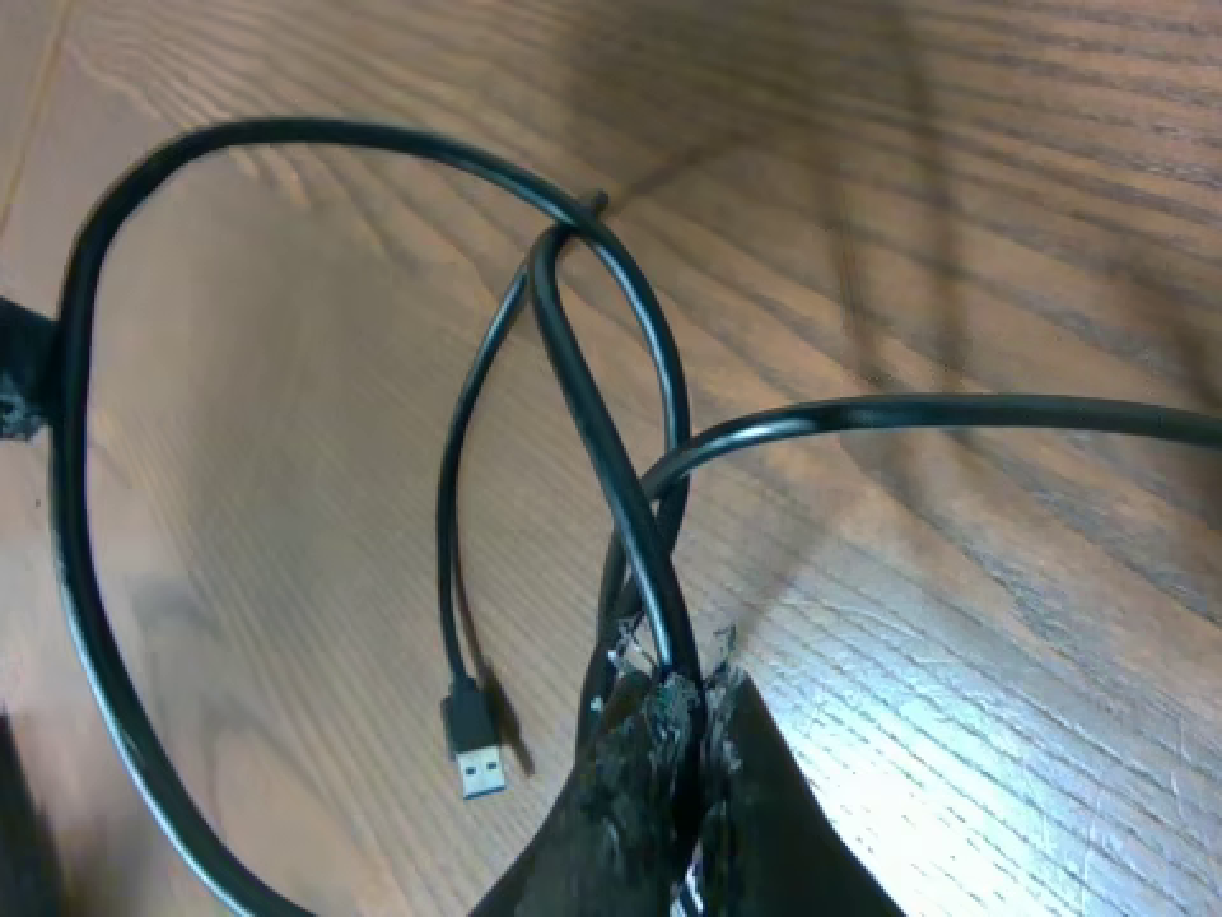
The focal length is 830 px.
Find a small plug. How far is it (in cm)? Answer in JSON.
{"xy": [464, 709], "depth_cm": 24.3}
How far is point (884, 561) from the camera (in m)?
0.179
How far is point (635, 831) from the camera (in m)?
0.066
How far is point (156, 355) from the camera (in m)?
0.447
